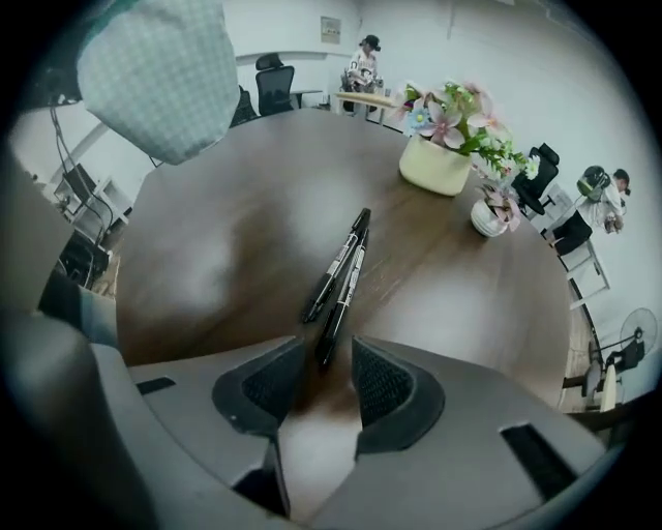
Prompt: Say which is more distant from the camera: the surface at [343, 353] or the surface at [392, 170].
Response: surface at [392, 170]

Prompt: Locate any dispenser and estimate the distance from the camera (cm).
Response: No dispenser in this image

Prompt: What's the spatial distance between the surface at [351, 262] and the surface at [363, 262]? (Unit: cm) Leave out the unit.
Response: 1.4

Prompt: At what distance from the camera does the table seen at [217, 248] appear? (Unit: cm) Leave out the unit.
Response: 17.0

